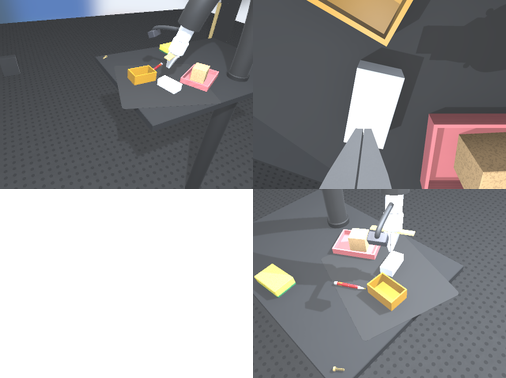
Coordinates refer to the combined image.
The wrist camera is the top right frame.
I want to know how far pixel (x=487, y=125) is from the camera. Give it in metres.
Looks like 0.191 m.
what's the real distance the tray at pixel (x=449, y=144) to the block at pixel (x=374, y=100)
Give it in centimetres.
12.4 cm
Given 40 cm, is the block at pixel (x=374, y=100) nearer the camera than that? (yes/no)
Yes.
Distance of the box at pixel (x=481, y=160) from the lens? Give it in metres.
It's about 0.179 m away.
